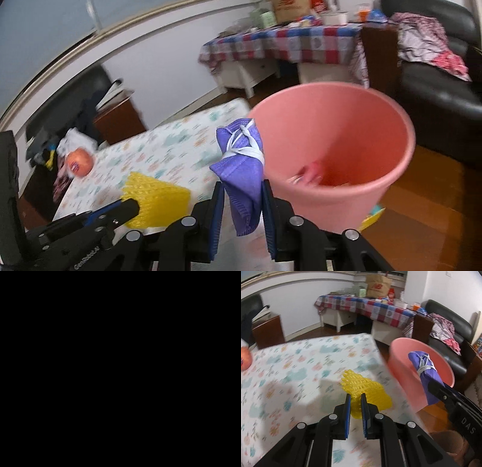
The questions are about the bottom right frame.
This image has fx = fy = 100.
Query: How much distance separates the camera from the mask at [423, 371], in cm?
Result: From the lens, the mask at [423, 371] is about 14.8 cm away.
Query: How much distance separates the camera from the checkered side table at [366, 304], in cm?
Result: From the lens, the checkered side table at [366, 304] is about 94.8 cm away.
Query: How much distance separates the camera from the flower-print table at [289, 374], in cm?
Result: From the lens, the flower-print table at [289, 374] is about 20.4 cm away.
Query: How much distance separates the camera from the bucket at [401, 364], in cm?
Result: From the lens, the bucket at [401, 364] is about 21.4 cm away.
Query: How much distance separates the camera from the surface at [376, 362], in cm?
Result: From the lens, the surface at [376, 362] is about 26.3 cm away.
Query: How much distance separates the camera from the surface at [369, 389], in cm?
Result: From the lens, the surface at [369, 389] is about 14.2 cm away.
